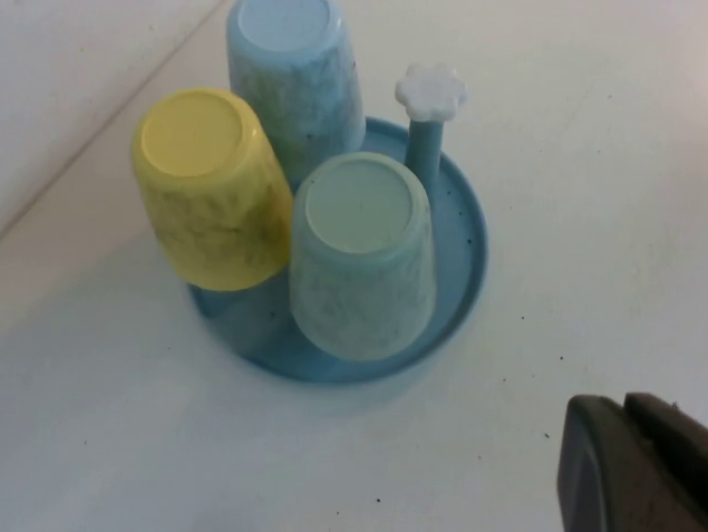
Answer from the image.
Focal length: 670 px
- What's the z-distance of the green cup @ (x=362, y=253) from the camera? Give it in mm. Digits only.
= 280
- How big is the depth gap between the point at (x=668, y=192) and the point at (x=289, y=467)? Give it in mm. Digits only.
= 66
- Estimate depth: the point at (x=610, y=317). Give it in mm. Digits only.
= 404
